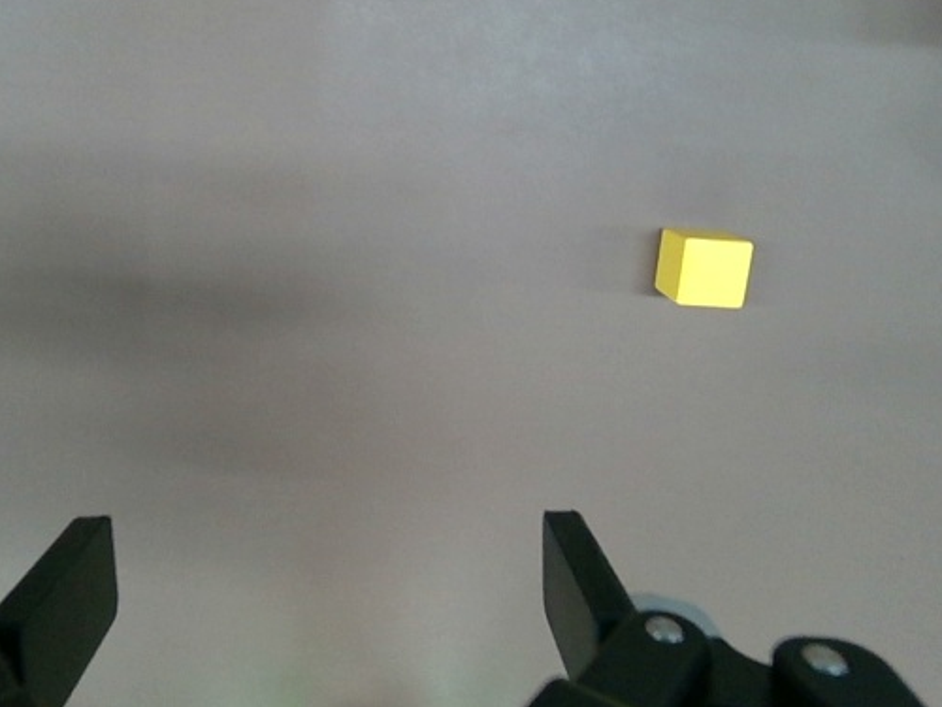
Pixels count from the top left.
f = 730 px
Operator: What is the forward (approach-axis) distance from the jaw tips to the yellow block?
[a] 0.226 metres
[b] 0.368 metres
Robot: b
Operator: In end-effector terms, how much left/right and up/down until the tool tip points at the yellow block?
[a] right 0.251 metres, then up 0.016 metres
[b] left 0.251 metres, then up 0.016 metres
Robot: a
